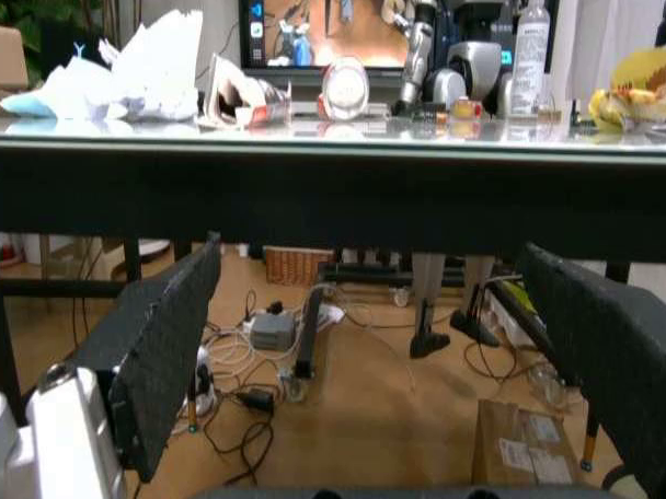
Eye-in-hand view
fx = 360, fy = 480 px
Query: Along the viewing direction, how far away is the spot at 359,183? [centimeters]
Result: 19.0 cm
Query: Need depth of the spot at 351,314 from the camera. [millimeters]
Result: 1832 mm
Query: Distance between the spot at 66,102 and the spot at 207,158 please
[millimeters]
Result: 320 mm
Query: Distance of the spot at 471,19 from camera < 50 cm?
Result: No
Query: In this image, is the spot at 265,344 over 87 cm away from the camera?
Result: Yes
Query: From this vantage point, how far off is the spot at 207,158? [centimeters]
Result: 19.4 cm
